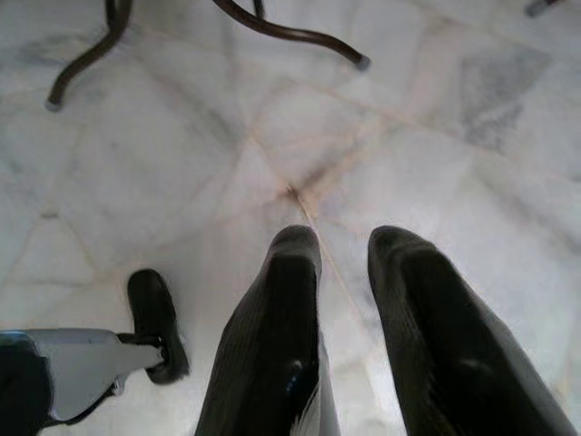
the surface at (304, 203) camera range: 68.3 centimeters.
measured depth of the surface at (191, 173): 70.1 centimeters.
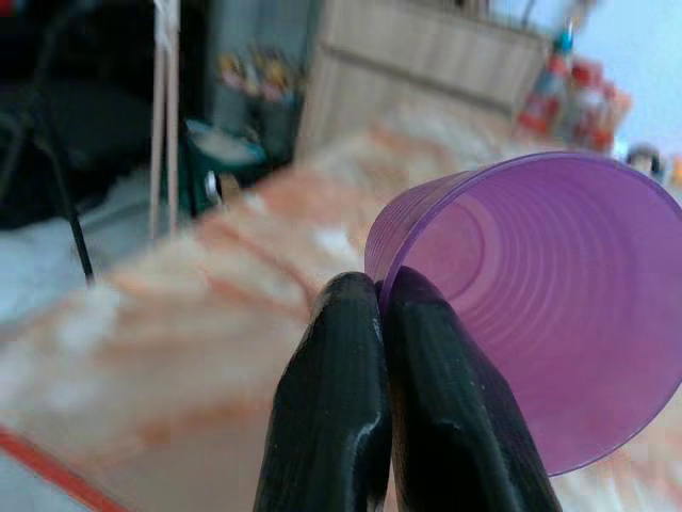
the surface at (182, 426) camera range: 16.0 centimeters.
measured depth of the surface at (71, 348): 17.6 centimeters.
